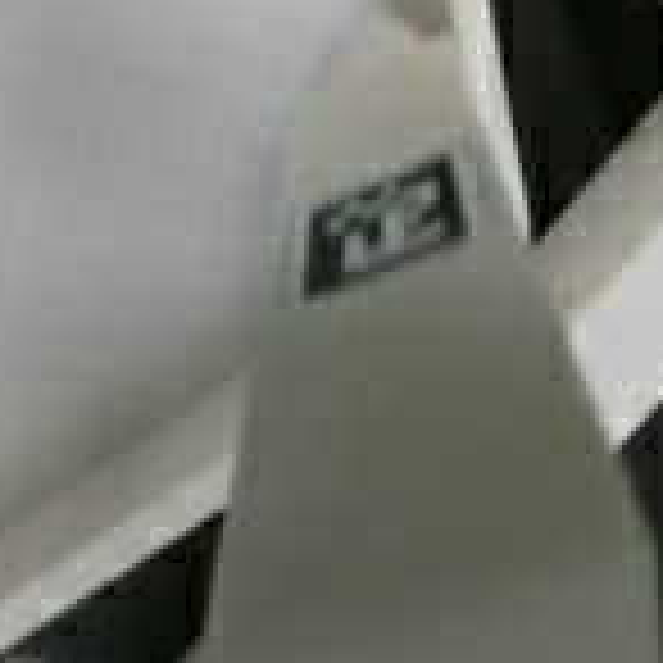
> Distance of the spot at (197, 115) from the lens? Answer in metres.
around 0.170m
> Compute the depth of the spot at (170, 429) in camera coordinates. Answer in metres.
around 0.185m
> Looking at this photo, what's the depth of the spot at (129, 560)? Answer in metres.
around 0.174m
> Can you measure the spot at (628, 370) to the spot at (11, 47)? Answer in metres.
around 0.143m
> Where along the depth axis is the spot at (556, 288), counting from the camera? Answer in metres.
around 0.159m
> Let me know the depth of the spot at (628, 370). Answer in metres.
around 0.150m
